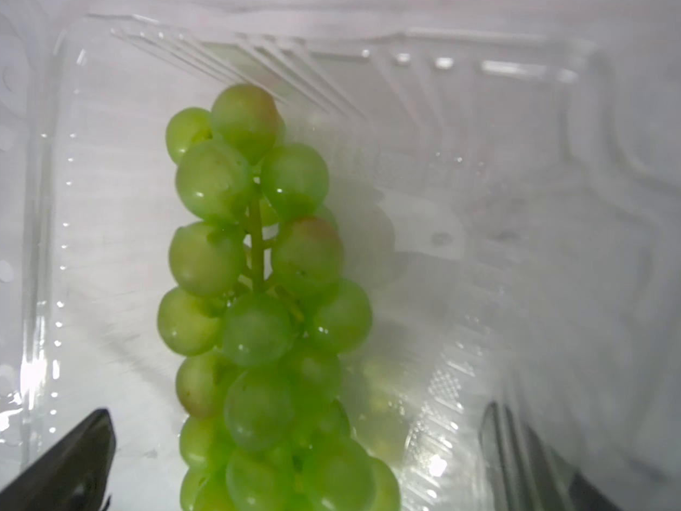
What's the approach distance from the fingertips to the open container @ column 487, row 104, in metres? 0.036 metres.
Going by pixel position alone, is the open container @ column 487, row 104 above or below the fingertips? Above.
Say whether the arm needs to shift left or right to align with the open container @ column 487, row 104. Right.
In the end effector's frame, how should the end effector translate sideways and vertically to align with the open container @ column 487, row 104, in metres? Right by 0.050 metres, then up by 0.073 metres.
